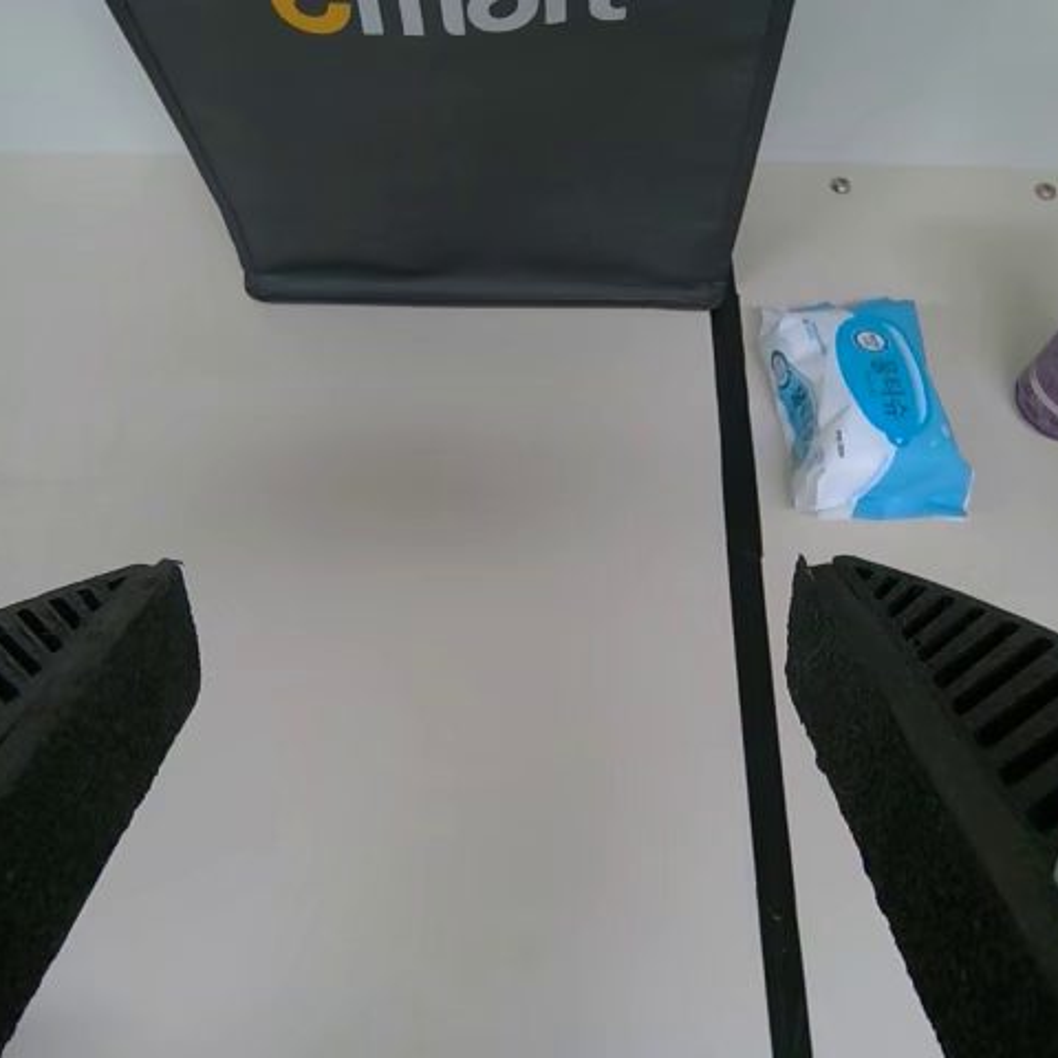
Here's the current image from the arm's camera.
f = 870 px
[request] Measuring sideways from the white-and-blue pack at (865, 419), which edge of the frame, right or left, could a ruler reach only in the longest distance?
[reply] left
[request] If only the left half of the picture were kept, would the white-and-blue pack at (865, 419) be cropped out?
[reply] yes
